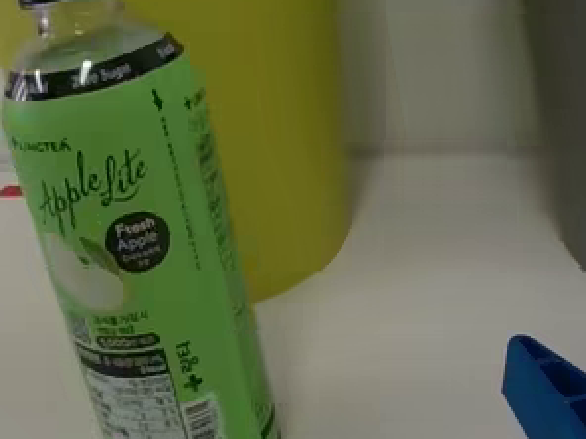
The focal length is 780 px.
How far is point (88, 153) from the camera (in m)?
0.21
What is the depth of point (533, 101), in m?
0.48
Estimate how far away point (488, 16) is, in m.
0.46
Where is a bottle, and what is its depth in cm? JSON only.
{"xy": [113, 155], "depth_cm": 21.4}
